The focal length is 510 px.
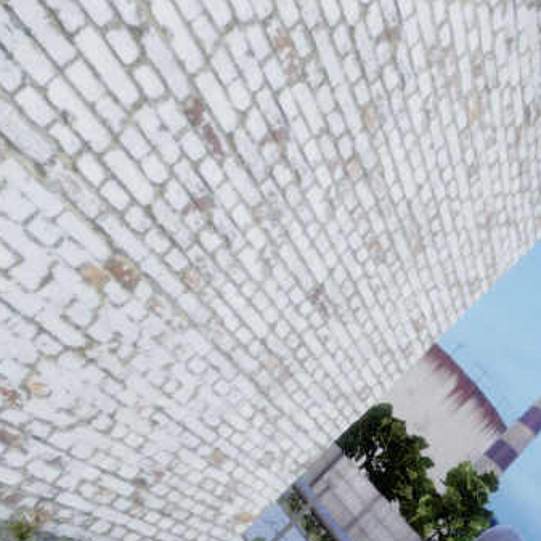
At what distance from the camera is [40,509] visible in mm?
7137

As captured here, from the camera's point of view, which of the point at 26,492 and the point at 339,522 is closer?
the point at 26,492

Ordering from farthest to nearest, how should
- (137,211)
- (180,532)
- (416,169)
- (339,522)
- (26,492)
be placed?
(339,522) → (180,532) → (416,169) → (26,492) → (137,211)

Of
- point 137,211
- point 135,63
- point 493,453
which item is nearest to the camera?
point 135,63

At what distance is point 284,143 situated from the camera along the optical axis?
6.51 meters

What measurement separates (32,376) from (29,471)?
5.17 feet

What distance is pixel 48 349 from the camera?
5992 millimetres

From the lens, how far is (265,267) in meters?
7.36

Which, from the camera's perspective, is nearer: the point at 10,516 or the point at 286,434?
the point at 10,516

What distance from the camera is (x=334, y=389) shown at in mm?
9946

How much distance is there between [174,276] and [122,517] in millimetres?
4414

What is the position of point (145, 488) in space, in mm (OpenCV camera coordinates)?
(-2023, 3507, 8196)

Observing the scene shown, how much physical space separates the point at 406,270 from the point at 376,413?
2525cm

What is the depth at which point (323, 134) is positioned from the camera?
22.3 feet

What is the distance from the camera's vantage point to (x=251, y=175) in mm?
6451

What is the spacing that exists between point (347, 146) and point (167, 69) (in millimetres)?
2875

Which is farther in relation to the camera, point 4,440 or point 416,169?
point 416,169

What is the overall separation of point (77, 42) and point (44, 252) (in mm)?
2150

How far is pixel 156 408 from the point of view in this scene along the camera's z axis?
7475 mm

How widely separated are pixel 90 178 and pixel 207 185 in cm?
141

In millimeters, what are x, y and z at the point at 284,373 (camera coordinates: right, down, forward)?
(233, 1759, 8812)

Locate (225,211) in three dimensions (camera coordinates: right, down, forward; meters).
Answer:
(-0.58, -0.75, 6.49)

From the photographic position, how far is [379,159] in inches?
300
